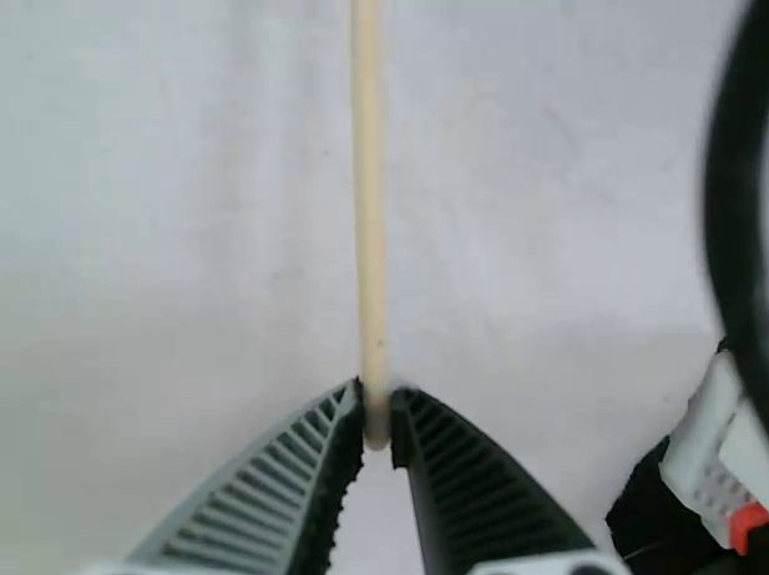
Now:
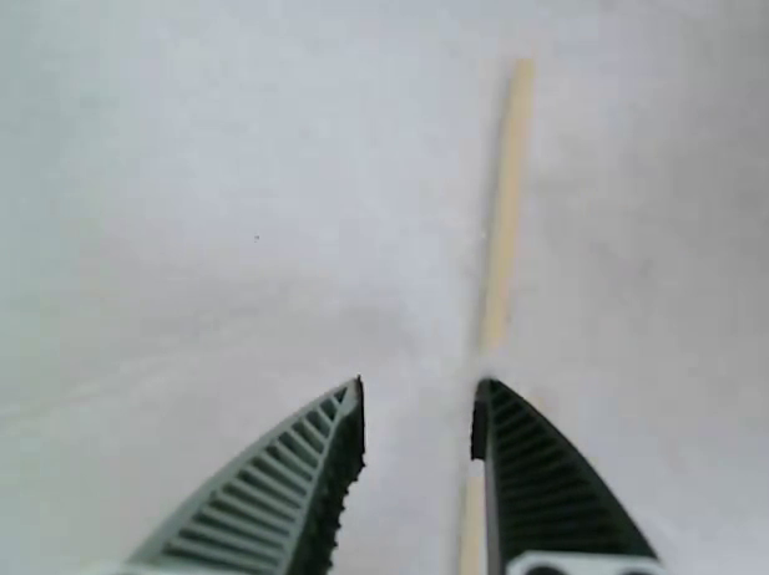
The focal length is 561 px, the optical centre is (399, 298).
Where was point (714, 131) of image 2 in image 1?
out of view
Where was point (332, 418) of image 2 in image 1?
on the gripper
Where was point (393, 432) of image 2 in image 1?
[213, 27]
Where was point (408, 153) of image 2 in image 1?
out of view
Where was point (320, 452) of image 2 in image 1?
on the gripper
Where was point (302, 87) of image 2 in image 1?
out of view
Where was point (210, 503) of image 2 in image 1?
on the gripper
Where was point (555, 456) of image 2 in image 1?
on the gripper
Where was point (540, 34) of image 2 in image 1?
out of view
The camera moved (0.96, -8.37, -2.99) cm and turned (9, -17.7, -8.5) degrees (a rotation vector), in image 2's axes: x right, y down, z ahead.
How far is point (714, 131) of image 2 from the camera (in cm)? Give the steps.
In image 1: out of view, so can't triangulate
Depth by eye ~ 13.6 cm
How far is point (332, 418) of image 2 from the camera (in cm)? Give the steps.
In image 1: it moves with the camera, so can't triangulate
Depth by eye ~ 11.6 cm
